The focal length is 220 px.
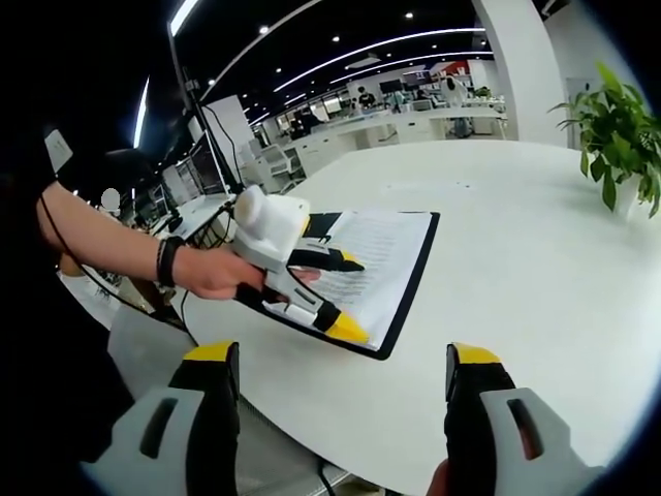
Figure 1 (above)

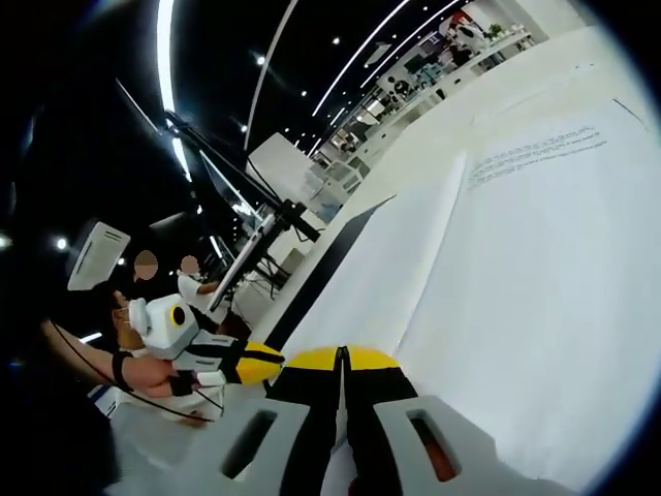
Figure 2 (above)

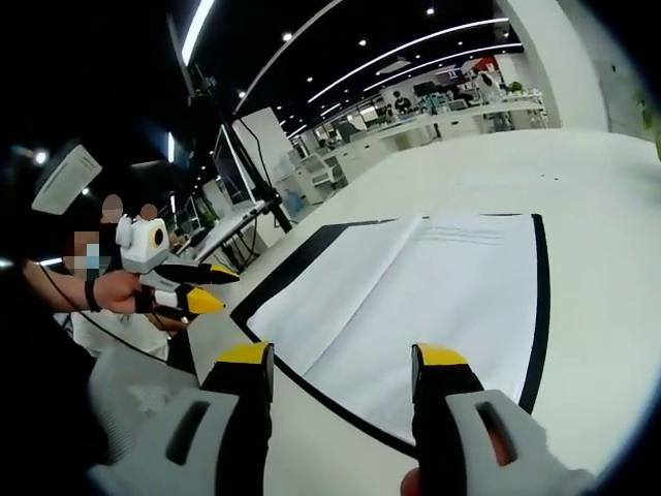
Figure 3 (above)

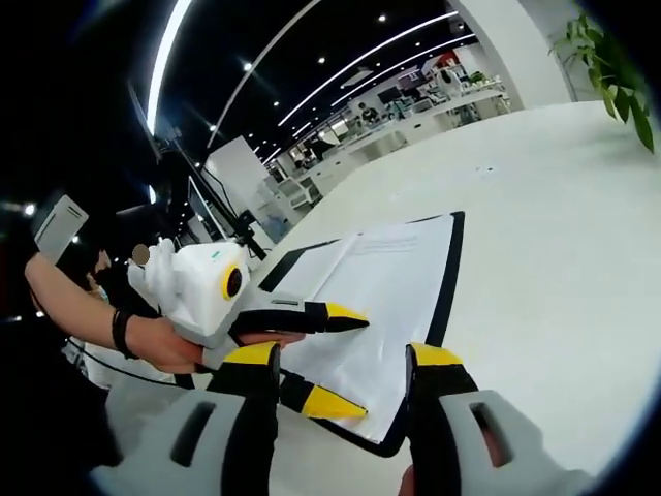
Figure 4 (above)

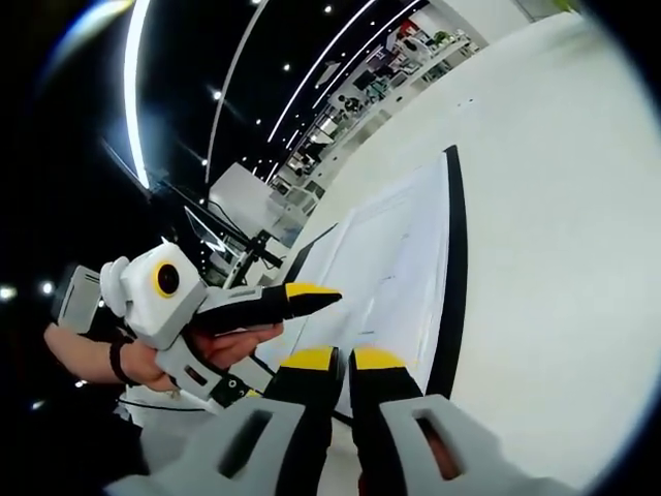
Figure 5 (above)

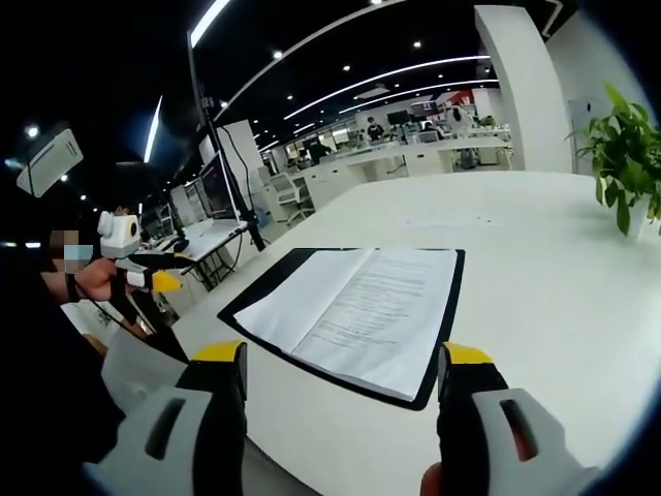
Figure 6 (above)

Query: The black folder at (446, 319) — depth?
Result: 0.264 metres.
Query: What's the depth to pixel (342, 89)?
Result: 4.327 metres.
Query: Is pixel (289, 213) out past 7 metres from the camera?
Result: No.
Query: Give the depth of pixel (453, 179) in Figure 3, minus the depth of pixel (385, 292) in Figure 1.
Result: 0.150 metres.
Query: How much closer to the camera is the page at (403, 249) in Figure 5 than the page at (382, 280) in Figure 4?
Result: 0.070 metres.
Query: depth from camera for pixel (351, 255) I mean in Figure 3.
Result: 0.365 metres.
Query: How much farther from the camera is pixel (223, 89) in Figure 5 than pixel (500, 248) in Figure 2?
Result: 1.999 metres.
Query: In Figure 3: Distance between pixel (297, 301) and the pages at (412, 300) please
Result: 0.176 metres.
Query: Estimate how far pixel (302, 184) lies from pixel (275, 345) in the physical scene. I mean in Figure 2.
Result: 4.331 metres.
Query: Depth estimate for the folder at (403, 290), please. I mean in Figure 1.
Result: 0.286 metres.
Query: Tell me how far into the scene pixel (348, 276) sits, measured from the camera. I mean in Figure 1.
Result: 0.343 metres.
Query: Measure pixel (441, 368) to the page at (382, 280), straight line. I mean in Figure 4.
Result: 0.193 metres.
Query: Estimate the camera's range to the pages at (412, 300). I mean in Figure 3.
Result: 0.216 metres.
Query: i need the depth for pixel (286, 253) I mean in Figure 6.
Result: 0.661 metres.
